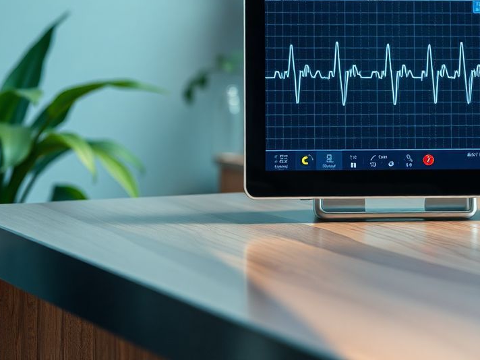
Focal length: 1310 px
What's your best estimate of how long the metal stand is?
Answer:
About 0.5 feet
